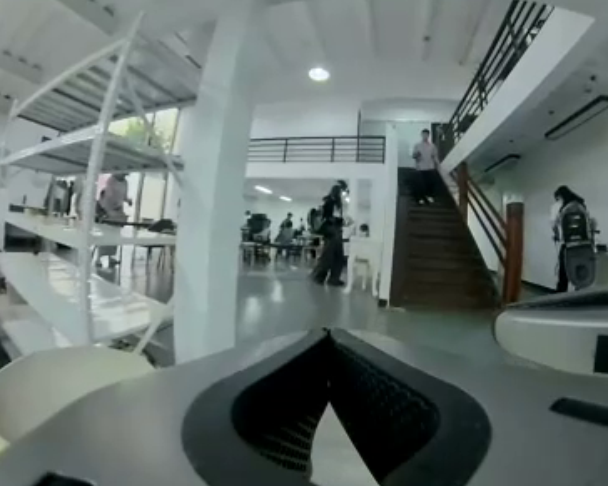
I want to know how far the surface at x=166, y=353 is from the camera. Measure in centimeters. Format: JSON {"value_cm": 145}
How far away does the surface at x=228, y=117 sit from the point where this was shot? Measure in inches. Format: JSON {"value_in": 44}
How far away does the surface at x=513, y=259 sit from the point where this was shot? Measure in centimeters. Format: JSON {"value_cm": 227}
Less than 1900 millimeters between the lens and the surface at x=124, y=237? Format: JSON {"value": true}
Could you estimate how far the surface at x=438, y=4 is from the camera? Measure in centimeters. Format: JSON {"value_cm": 305}
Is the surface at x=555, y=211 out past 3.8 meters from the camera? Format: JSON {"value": false}
